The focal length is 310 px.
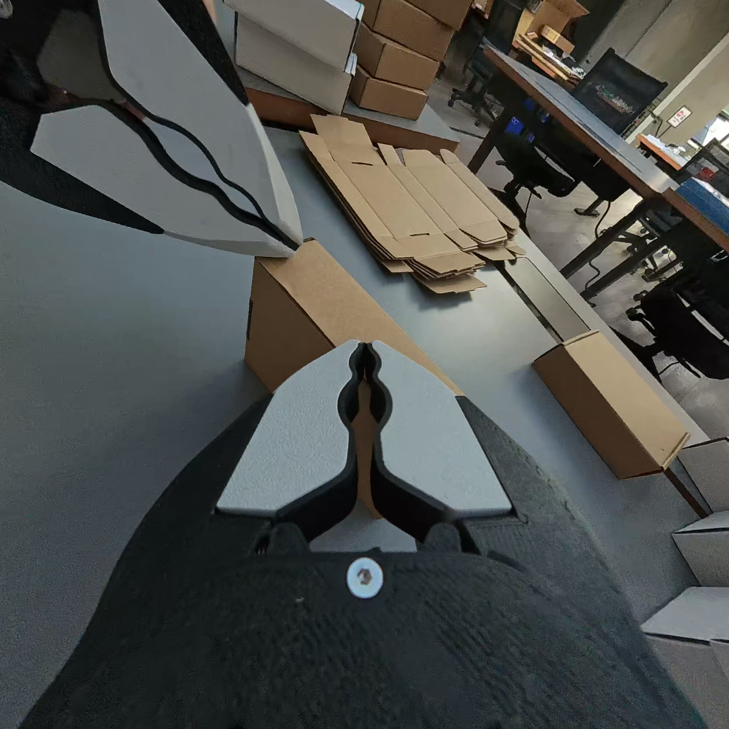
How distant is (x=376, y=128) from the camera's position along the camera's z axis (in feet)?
1.732

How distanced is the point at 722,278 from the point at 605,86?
5.200 ft

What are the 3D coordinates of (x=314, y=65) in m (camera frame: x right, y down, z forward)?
(-0.068, -0.404, 0.414)

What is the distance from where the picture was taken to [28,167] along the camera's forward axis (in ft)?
0.334

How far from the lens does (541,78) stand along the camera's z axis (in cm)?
178.3

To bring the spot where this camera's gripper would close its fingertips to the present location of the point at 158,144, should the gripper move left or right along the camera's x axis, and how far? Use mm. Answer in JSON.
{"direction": "left", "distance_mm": 77}

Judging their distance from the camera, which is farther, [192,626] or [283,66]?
[283,66]

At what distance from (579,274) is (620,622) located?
318.3 centimetres

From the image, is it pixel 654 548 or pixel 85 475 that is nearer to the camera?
pixel 85 475

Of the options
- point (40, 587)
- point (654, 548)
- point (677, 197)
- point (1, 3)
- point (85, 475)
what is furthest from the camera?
point (677, 197)

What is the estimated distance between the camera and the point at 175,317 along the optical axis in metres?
0.229

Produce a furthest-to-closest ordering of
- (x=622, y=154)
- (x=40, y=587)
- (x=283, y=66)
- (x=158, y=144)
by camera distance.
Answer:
(x=622, y=154), (x=283, y=66), (x=40, y=587), (x=158, y=144)

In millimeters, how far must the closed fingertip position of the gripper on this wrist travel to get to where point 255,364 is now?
110

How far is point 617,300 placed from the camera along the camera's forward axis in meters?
2.607

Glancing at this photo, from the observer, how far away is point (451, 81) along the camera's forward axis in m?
4.503

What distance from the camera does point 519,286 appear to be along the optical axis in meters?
0.473

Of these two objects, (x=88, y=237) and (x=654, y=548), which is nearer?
(x=88, y=237)

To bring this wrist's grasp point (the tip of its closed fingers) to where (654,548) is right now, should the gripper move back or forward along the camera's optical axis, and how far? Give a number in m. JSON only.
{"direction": "forward", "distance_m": 0.152}

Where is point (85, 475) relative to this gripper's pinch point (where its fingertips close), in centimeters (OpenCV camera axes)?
(-15.0, 6.7, 1.9)

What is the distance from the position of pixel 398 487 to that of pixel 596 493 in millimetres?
341

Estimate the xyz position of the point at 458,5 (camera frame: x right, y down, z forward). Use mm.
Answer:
(145, -554, 472)

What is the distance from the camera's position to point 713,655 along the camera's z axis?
0.197m

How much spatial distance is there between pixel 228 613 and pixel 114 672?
1.4cm

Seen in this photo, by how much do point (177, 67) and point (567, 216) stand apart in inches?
164.82

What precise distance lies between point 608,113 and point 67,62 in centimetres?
283.9

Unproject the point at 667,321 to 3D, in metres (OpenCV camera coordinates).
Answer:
(1.503, -0.212, 1.518)

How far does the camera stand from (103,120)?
101 millimetres
